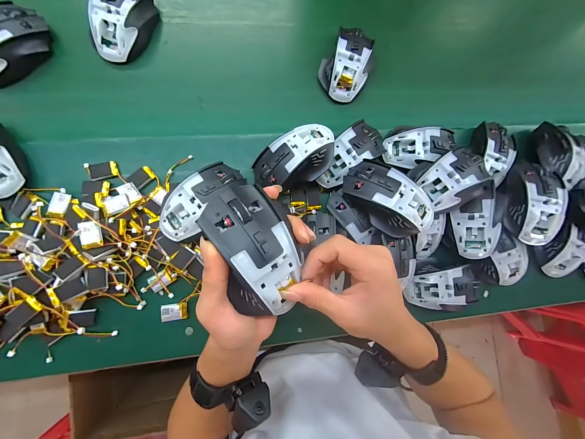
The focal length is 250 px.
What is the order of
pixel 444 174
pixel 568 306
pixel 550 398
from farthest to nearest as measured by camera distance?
pixel 550 398 → pixel 568 306 → pixel 444 174

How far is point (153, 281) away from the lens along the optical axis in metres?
0.325

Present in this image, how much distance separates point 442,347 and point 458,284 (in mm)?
102

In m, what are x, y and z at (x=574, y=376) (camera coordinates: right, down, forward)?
(1.203, 0.669, 1.072)

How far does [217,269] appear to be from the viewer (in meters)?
0.183

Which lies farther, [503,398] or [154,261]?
[503,398]

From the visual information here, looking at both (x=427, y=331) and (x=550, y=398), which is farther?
(x=550, y=398)

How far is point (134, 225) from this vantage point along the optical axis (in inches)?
12.51

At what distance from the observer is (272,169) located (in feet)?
1.049

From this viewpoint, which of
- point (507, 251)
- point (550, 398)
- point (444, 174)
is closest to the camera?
point (444, 174)

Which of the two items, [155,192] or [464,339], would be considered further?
[464,339]

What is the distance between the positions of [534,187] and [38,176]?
2.133 ft

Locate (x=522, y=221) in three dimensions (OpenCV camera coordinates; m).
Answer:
(0.307, 0.003, 0.335)

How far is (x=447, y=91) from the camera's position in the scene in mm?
1036

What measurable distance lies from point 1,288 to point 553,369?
6.095 feet

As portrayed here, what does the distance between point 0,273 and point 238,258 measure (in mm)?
321

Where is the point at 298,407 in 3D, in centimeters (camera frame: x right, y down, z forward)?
(0.8, 24.2, 32.3)

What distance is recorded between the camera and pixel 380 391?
0.366 m

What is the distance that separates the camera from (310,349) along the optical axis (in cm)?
39.4

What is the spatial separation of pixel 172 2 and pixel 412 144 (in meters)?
0.421

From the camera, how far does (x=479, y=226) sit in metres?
0.335

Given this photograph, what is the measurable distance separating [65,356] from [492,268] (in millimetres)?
592

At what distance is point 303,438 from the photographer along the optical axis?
0.277 metres
